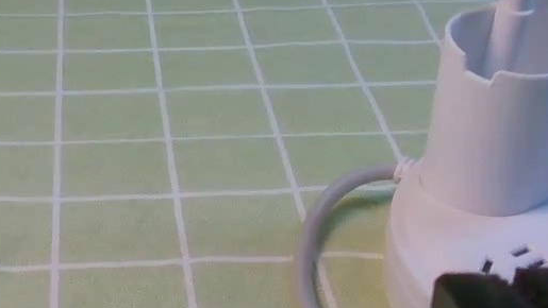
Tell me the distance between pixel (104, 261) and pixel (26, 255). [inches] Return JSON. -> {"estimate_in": 1.2}
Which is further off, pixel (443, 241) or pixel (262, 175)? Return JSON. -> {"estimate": "pixel (262, 175)"}
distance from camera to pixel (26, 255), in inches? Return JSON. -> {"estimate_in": 13.9}
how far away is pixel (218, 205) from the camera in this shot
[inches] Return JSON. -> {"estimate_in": 15.2}
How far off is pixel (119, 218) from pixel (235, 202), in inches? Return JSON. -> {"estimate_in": 1.9}
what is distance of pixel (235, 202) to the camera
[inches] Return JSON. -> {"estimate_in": 15.2}
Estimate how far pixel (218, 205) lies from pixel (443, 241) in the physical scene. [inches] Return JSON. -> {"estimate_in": 3.8}
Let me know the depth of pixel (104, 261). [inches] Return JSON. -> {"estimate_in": 13.9}
